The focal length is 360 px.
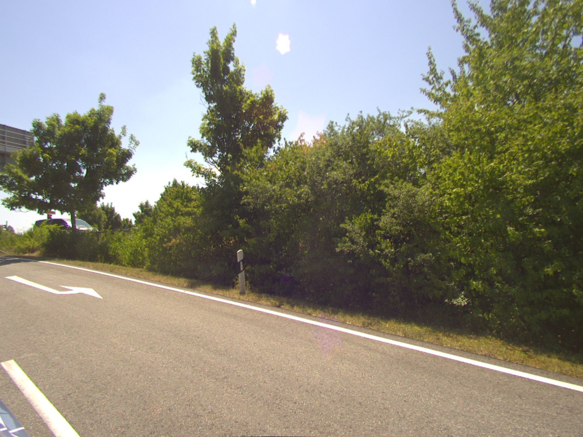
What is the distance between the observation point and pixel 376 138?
822 centimetres

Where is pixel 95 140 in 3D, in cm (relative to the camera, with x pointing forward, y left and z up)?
(1777, 983, 378)

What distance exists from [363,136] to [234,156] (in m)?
5.53

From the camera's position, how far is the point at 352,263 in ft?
21.6

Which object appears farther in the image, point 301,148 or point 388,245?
point 301,148

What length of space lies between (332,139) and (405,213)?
2814 mm

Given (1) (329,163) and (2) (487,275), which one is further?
(1) (329,163)

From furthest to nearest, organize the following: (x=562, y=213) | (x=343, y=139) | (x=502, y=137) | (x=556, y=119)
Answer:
1. (x=343, y=139)
2. (x=502, y=137)
3. (x=556, y=119)
4. (x=562, y=213)

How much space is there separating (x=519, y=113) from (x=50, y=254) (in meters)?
19.6

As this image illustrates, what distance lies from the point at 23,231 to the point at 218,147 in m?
15.7

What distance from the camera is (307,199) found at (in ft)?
24.3

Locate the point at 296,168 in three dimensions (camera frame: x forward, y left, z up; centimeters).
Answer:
(812, -11, 108)

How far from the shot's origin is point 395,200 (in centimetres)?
729

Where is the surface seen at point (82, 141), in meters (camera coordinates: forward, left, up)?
(17.63, 10.40, 3.74)

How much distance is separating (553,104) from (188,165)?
11.0 metres

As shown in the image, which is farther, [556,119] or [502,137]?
[502,137]

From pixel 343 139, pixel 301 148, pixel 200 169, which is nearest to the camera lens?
pixel 301 148

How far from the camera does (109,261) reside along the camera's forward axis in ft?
50.2

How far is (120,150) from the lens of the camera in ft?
59.6

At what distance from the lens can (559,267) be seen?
15.5 feet

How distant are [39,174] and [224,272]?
1219cm

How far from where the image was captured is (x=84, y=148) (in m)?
17.9

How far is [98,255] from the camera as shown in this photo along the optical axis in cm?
1557
